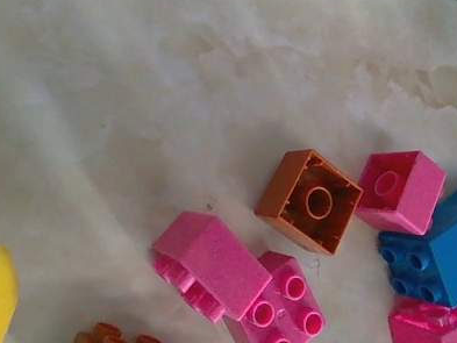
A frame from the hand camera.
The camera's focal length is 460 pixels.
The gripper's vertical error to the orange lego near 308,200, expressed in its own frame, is 49 mm down.
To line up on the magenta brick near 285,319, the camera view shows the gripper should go down.
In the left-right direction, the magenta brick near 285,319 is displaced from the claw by 16 mm to the right.
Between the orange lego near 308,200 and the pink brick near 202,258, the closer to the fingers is the pink brick.
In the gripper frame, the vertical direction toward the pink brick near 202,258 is down.
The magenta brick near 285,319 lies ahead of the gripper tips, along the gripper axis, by 51 mm.
